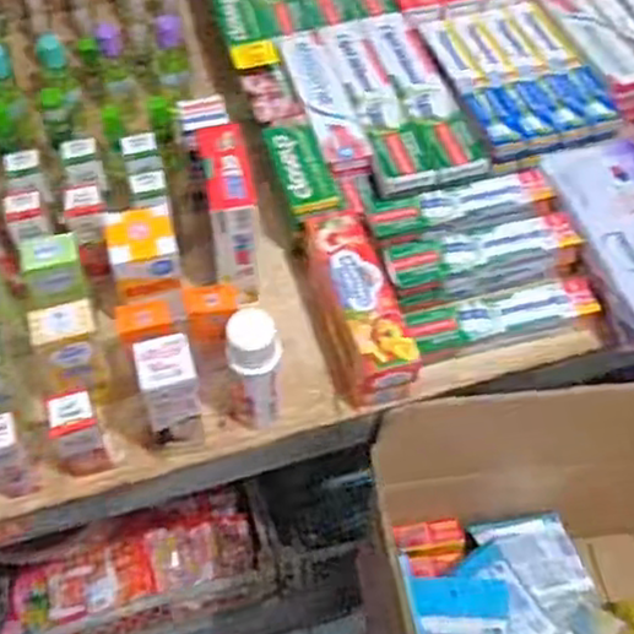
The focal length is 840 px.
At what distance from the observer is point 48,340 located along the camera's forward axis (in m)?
0.605

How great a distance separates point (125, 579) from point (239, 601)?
16.1 centimetres

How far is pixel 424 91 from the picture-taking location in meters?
0.801

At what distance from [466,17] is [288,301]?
37.9cm

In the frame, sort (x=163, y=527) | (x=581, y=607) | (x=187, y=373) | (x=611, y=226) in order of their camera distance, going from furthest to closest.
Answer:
(x=163, y=527) → (x=581, y=607) → (x=611, y=226) → (x=187, y=373)

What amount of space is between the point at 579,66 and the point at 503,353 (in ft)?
1.009

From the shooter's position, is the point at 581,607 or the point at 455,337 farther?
the point at 581,607

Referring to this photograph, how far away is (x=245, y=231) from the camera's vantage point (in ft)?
2.215

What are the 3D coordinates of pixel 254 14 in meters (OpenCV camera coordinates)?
(-0.066, -0.322, 0.862)

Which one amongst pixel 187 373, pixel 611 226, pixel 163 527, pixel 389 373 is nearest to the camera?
pixel 187 373

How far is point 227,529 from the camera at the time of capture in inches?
49.13

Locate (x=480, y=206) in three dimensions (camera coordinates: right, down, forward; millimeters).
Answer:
(144, -99, 757)

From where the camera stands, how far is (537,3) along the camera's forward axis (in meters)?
0.892

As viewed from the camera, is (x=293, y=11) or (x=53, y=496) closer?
(x=53, y=496)

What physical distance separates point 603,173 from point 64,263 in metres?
0.475

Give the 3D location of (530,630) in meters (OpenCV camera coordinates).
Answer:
(0.190, 0.279, 0.823)

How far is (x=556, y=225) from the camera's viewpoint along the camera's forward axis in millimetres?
737

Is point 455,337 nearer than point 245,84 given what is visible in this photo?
Yes

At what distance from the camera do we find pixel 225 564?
1219 mm

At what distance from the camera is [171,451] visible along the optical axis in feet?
2.252

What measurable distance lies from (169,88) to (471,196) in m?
0.324

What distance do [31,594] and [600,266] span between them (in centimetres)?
90.1

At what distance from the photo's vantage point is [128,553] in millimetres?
1207
